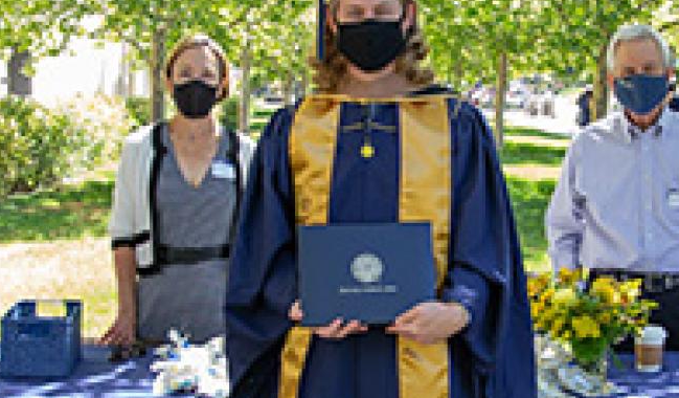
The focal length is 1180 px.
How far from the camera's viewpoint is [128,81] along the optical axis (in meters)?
32.0

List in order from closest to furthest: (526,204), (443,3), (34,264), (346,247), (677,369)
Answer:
(346,247)
(677,369)
(34,264)
(443,3)
(526,204)

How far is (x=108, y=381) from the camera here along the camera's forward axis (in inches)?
146

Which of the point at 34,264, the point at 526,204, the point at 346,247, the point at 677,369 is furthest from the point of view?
the point at 526,204

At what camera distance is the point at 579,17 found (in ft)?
39.4

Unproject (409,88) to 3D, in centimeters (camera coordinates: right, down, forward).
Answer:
(17, -27, 283)

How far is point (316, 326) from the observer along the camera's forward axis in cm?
257

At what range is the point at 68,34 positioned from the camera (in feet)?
45.9

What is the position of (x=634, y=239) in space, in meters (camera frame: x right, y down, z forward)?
(1.04, 0.14, 4.11)

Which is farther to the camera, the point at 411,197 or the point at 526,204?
the point at 526,204

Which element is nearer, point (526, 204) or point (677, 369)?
point (677, 369)

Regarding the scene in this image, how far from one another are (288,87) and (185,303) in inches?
1356

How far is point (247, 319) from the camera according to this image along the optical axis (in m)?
2.79

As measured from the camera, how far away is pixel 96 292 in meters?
9.62

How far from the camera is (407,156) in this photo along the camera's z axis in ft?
8.82

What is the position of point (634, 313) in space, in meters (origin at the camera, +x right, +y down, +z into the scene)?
(0.91, 0.35, 3.60)

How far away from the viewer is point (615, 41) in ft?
13.9

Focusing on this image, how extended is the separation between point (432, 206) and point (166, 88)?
189cm

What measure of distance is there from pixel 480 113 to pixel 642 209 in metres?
1.46

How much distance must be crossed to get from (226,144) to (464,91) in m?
25.4

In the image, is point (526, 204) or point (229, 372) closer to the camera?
point (229, 372)

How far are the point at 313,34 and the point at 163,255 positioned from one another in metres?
1.53

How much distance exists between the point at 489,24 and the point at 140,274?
11.0 meters
